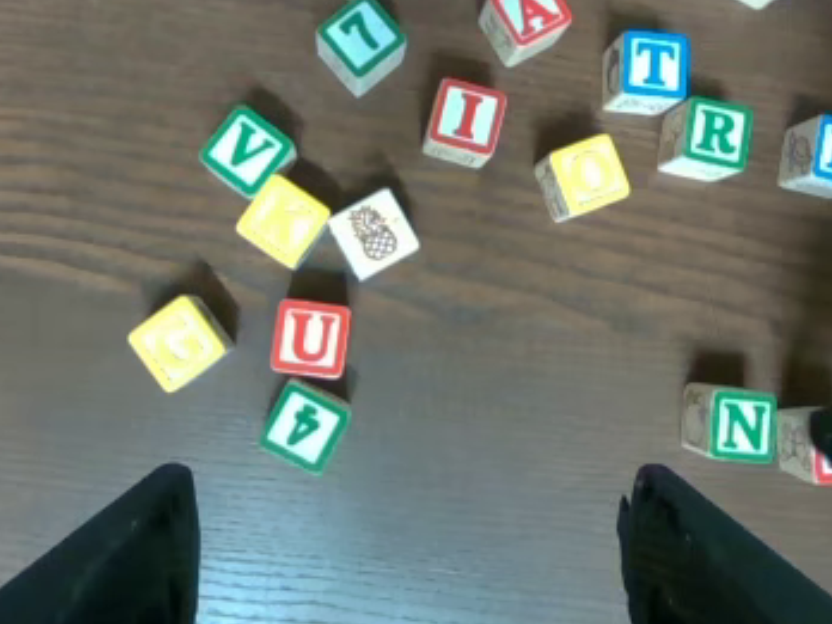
Is the tool tip left of the yellow-faced cube at (x=285, y=218)?

no

how far do I still have to push forward to be even with the yellow-faced cube at (x=285, y=218)

23 cm in the pointing direction.

